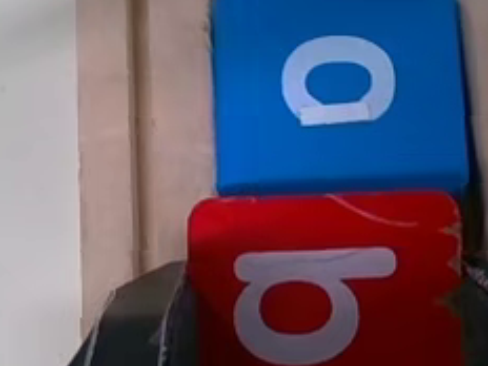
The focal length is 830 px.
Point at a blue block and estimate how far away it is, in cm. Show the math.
Position in the image: (335, 64)
Endpoints: (216, 88), (461, 79)
Span in pixels = √((461 - 216)² + (88 - 79)²) = 245 px
Real span ≈ 3.4 cm
Distance from the camera = focal length · real span / span in pixels = 830 · 3.4 / 245 = 11.5 cm
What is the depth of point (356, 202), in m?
0.098
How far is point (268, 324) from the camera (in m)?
0.098
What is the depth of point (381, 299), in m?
0.097
